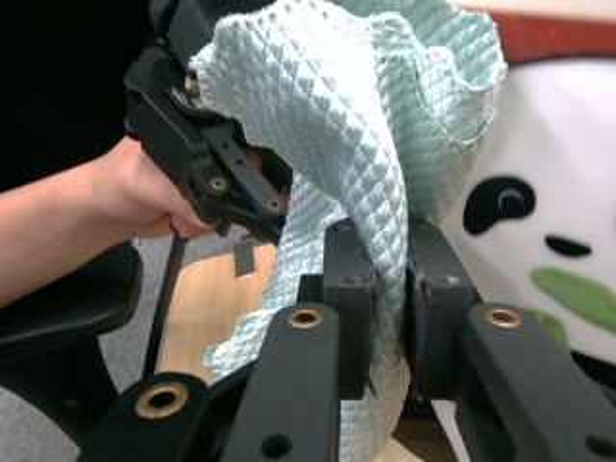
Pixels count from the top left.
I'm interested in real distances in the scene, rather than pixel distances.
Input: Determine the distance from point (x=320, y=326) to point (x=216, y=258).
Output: 40.0 cm.
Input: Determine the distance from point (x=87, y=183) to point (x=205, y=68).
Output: 19.6 cm.
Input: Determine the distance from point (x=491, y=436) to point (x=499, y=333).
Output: 1.7 cm.
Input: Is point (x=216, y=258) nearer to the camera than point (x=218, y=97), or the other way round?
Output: Point (x=218, y=97).
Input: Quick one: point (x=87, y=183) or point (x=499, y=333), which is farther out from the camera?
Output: Point (x=87, y=183).
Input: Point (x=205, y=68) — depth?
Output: 9.0 cm.
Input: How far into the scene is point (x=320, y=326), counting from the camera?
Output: 6.7 cm.
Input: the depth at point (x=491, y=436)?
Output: 6.4 cm.
